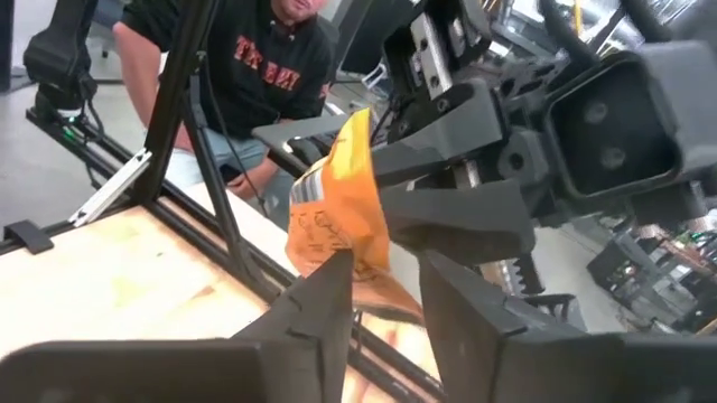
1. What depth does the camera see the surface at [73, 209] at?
Roughly 555 mm.
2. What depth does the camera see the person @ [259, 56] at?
Roughly 1052 mm.
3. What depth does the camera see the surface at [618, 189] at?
Roughly 138 mm.
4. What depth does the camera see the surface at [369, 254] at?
Roughly 102 mm.
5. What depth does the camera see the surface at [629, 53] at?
Roughly 126 mm.
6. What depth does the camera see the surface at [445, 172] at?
Roughly 162 mm.
